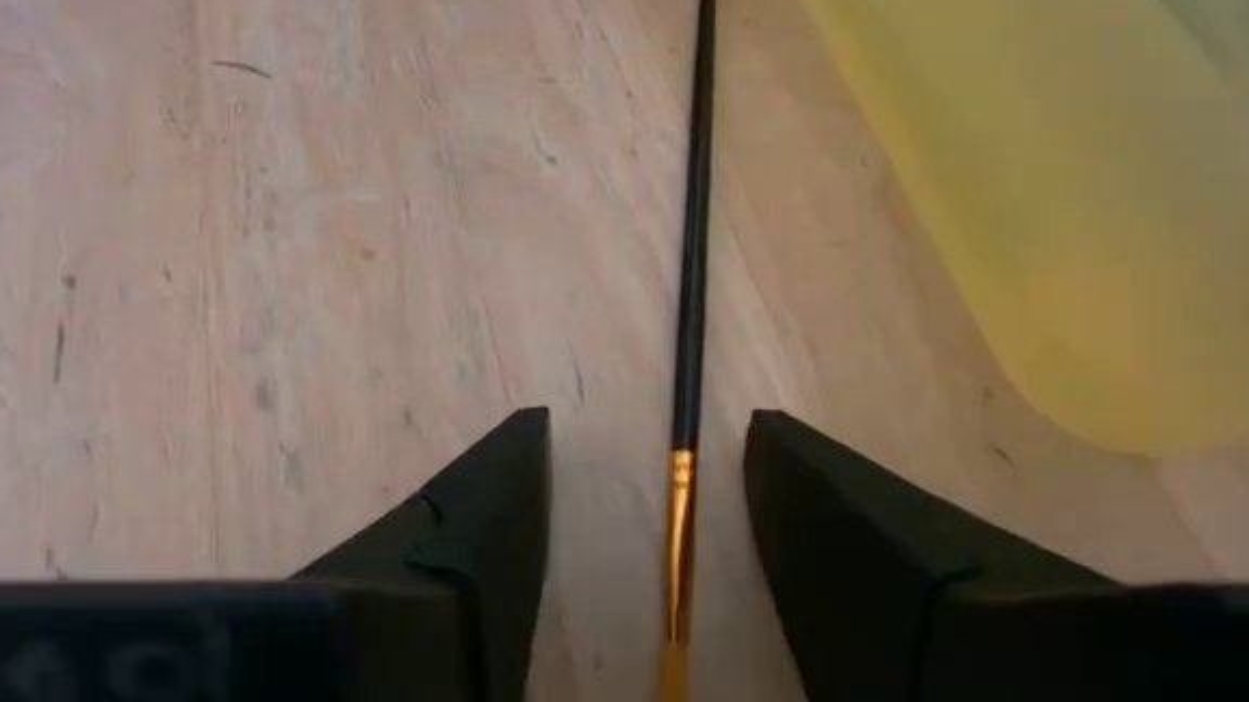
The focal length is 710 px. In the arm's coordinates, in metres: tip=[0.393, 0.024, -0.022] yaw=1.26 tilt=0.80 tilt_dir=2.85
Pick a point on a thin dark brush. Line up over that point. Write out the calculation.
Thin dark brush: pixel (692, 248)
Where the gripper would land: (644, 436)
Gap right in the picture ≈ 0.006 m
Gap up in the picture ≈ 0.022 m
Picture right, in the arm's axes = (cos(yaw), sin(yaw)) = (cos(1.26), sin(1.26)) = (0.306, 0.952)
Picture up, in the arm's axes = (-sin(yaw), cos(yaw)) = (-0.952, 0.306)
Move = gap right · picture right + gap up · picture up = 0.006 · (0.306, 0.952) + 0.022 · (-0.952, 0.306) = (-0.019, 0.012) m
Goal = tip + move = (0.393, 0.024) + (-0.019, 0.012) = (0.374, 0.036) m
Length of the move = √((-0.019)² + 0.012²) = 0.022 m
Lined up before the move (within 0.02 m)? 0.022 ≥ 0.02, so no
